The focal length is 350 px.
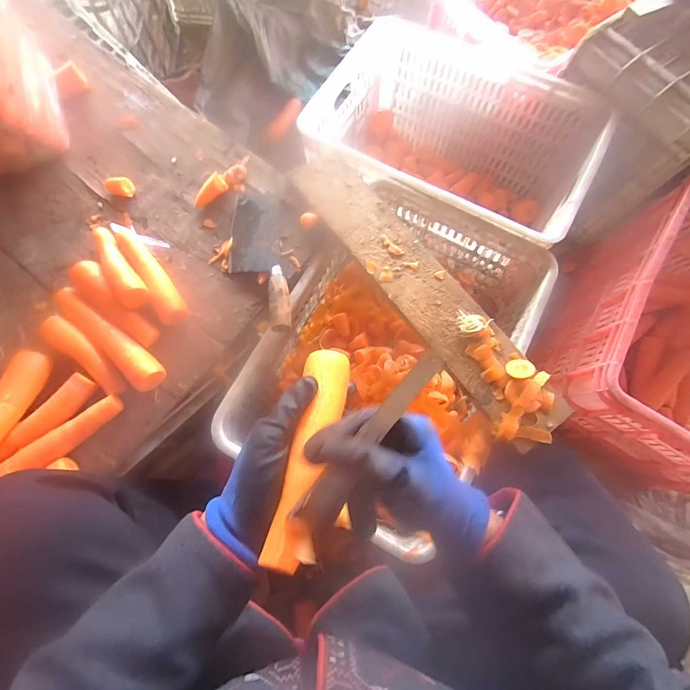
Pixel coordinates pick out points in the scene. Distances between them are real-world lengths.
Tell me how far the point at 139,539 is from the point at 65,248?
450 mm

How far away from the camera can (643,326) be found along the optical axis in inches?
32.23

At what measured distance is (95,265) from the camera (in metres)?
0.513

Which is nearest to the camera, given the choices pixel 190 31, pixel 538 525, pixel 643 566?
pixel 538 525

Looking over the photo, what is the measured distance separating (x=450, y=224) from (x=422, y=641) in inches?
22.94

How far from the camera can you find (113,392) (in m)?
0.484

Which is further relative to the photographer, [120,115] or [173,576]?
[120,115]

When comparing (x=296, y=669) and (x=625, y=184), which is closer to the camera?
(x=296, y=669)

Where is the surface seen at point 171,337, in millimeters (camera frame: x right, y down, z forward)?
(-250, -10, 512)

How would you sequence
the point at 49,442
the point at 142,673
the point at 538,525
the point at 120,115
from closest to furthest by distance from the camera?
the point at 142,673, the point at 538,525, the point at 49,442, the point at 120,115

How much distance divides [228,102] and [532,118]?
76.3 centimetres

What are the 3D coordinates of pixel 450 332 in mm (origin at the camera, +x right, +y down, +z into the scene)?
(154, -19, 520)

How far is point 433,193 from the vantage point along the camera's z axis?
60.6 cm

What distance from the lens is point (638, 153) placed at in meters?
0.680

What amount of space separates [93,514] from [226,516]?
0.199 meters

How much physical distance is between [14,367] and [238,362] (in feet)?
0.902

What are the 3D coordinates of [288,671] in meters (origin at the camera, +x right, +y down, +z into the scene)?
(-0.039, 0.227, 0.246)

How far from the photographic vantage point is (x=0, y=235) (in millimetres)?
550

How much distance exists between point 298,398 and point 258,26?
3.468 ft

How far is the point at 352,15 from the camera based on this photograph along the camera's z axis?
104.5cm

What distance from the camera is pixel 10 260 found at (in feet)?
1.776

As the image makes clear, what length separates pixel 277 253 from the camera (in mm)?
558

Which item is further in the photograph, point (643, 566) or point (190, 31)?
point (190, 31)
